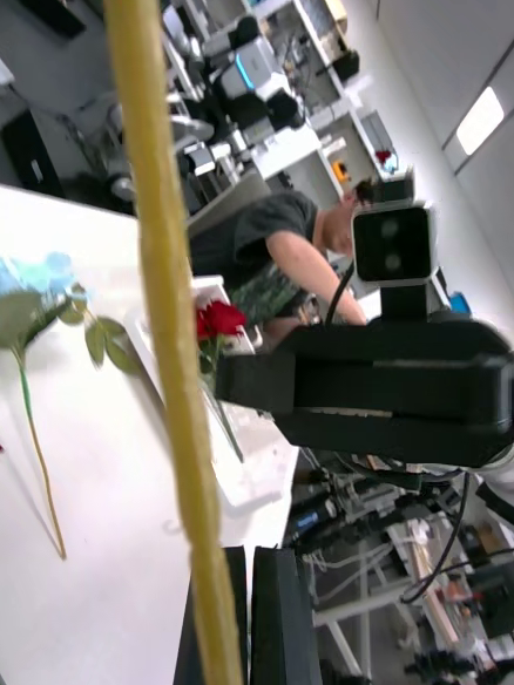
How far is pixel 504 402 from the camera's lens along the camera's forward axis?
19.4cm

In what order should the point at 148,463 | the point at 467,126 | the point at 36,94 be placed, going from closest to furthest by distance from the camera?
the point at 148,463
the point at 36,94
the point at 467,126

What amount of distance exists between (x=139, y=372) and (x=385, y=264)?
1.711 feet

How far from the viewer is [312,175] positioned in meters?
5.704

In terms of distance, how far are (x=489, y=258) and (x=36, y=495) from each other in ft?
19.482

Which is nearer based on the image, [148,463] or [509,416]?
[509,416]

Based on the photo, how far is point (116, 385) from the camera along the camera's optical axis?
63.5cm

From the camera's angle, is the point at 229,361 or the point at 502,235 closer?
the point at 229,361

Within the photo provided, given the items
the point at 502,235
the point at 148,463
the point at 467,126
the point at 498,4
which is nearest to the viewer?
the point at 148,463

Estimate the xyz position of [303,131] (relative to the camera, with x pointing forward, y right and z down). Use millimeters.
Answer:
(2806, 286, -1304)

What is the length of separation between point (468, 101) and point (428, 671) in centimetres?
458.8

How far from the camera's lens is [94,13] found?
427.8 centimetres

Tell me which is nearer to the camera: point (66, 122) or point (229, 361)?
point (229, 361)

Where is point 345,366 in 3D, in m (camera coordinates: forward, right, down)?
(0.226, 0.043, 0.012)

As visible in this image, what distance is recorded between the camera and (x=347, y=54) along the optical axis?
17.118 ft

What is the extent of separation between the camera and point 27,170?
1979mm

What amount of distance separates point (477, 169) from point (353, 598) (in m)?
4.334

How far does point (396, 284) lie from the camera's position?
0.833 ft

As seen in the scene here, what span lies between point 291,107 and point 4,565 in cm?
203.3

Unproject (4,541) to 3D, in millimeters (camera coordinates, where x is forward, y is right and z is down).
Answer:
(380, -210, 166)

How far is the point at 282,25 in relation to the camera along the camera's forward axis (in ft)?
18.078

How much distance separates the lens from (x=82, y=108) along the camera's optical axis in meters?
3.029

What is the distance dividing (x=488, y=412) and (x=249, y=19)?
231.8 cm
